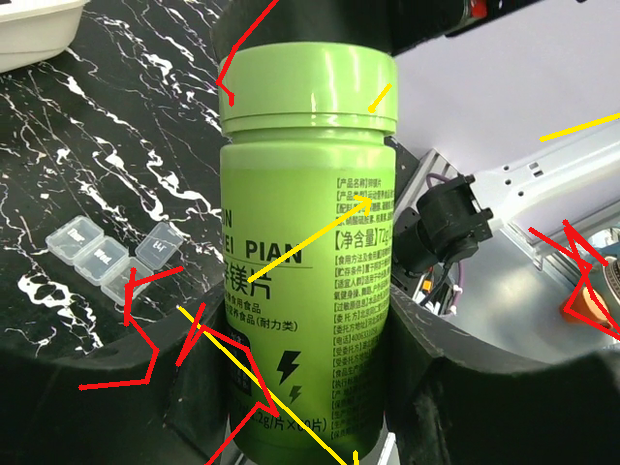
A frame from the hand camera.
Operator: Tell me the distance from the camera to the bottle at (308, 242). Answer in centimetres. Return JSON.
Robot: {"result_cm": 8.7}
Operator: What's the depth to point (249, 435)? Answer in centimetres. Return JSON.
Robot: {"result_cm": 10.4}
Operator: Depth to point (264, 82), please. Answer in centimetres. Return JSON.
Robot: {"result_cm": 8.2}
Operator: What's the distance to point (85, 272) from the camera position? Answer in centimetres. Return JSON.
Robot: {"result_cm": 31.8}
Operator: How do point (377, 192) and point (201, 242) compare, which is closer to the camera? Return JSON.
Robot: {"result": "point (377, 192)"}
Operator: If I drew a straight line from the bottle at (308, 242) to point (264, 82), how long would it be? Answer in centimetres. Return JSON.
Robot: {"result_cm": 3.7}
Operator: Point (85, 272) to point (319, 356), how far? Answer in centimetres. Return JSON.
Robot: {"result_cm": 29.6}
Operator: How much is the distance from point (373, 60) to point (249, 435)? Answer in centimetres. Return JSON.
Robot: {"result_cm": 10.2}
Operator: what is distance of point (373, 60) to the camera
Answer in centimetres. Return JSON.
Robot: {"result_cm": 8.6}
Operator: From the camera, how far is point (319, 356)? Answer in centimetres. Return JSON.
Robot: {"result_cm": 9.4}
